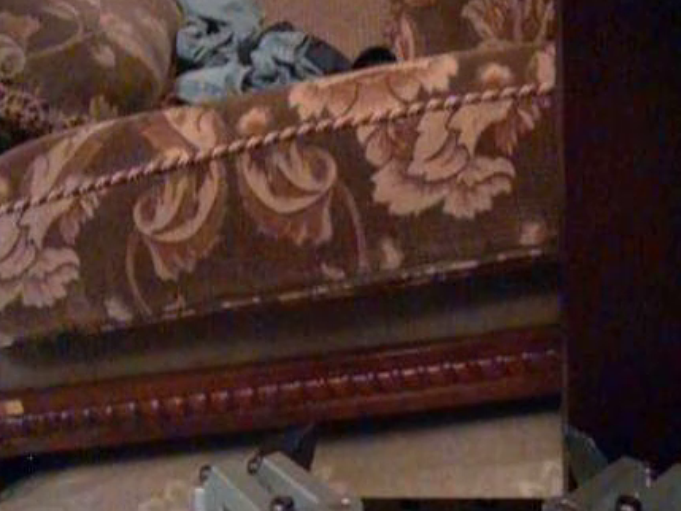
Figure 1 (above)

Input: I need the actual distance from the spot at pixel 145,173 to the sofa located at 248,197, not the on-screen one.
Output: 145 millimeters
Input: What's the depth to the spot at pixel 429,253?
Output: 677 millimeters
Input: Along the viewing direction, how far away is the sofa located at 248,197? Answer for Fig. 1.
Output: 716 millimeters
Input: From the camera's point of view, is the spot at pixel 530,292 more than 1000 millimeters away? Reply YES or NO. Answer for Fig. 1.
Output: NO
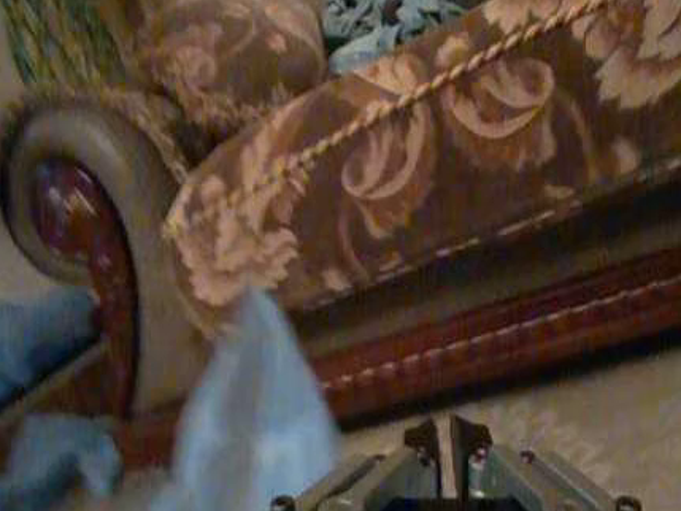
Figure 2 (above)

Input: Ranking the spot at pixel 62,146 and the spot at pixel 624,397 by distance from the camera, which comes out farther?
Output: The spot at pixel 62,146
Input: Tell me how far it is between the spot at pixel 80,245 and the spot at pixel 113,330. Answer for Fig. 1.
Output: 157 millimeters
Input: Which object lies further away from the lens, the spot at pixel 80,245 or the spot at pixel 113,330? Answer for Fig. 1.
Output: The spot at pixel 113,330
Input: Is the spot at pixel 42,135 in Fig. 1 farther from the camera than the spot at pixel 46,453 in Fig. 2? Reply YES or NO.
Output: NO
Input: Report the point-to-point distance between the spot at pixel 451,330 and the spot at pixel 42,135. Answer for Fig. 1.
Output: 696 millimeters
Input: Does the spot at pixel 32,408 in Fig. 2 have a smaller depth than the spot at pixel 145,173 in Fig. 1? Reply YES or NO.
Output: NO
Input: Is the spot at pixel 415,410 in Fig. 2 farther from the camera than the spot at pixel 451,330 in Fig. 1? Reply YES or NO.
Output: YES
